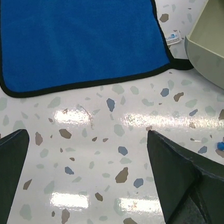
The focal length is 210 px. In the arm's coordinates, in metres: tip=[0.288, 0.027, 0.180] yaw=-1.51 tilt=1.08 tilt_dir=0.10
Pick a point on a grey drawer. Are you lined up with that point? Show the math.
Grey drawer: pixel (221, 40)
Where the gripper would land if lowered vertically: (98, 141)
Gap right in the picture ~ 0.192 m
Gap up in the picture ~ 0.151 m
Picture right, in the arm's axes = (cos(yaw), sin(yaw)) = (cos(-1.51), sin(-1.51)) = (0.061, -0.998)
Picture up, in the arm's axes = (-sin(yaw), cos(yaw)) = (0.998, 0.061)
Move = gap right * picture right + gap up * picture up = 0.192 * (0.061, -0.998) + 0.151 * (0.998, 0.061) = (0.162, -0.182) m
New position = tip + move = (0.288, 0.027) + (0.162, -0.182) = (0.450, -0.155) m
Length of the move = sqrt(0.162**2 + (-0.182)**2) = 0.244 m
Lined up (within 0.02 m)? 0.244 >= 0.02, so no
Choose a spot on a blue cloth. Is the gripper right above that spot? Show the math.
Blue cloth: pixel (79, 30)
Where the gripper would land if lowered vertically: (98, 141)
Gap right in the picture ~ -0.031 m
Gap up in the picture ~ 0.186 m
Picture right, in the arm's axes = (cos(yaw), sin(yaw)) = (cos(-1.51), sin(-1.51)) = (0.061, -0.998)
Picture up, in the arm's axes = (-sin(yaw), cos(yaw)) = (0.998, 0.061)
Move = gap right * picture right + gap up * picture up = -0.031 * (0.061, -0.998) + 0.186 * (0.998, 0.061) = (0.184, 0.042) m
New position = tip + move = (0.288, 0.027) + (0.184, 0.042) = (0.472, 0.069) m
Length of the move = sqrt(0.184**2 + 0.042**2) = 0.189 m
Lined up (within 0.02 m)? 0.189 >= 0.02, so no
